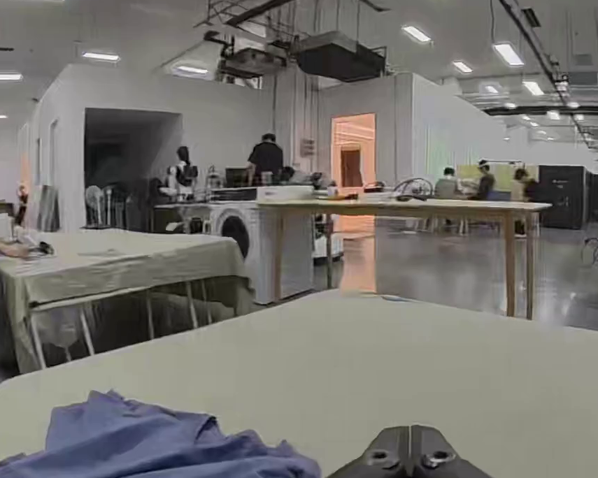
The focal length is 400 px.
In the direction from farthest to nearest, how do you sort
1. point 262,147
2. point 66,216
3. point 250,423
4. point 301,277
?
point 66,216 → point 262,147 → point 301,277 → point 250,423

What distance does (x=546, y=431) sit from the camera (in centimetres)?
44.4

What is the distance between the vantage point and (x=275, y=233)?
2.77m

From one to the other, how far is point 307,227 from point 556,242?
431.0 cm

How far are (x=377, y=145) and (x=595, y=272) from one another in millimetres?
4874

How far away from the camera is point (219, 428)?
0.58m

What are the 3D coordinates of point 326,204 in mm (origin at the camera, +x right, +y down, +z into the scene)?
(157, -199, 2291)

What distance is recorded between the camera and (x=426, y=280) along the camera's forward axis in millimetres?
3547

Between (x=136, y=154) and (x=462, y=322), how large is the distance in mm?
7475

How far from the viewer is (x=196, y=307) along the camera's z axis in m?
2.26

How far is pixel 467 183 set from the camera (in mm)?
6236

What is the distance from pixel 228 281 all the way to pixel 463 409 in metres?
1.75

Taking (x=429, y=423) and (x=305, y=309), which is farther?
(x=305, y=309)

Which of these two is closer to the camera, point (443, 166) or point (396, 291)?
point (396, 291)

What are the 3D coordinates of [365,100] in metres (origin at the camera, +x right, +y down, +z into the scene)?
(1.194, -2.709, 7.428)

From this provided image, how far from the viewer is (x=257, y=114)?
25.893 ft

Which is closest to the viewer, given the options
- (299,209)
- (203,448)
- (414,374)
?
(203,448)

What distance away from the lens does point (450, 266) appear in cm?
408.2

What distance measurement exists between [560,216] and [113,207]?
26.360 ft

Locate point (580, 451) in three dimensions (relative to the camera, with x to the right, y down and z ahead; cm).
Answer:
(35.8, 28.8, 37.9)

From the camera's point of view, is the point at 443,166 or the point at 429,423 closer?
the point at 429,423

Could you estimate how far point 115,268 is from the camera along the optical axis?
1643mm

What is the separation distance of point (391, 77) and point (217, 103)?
3.32 metres
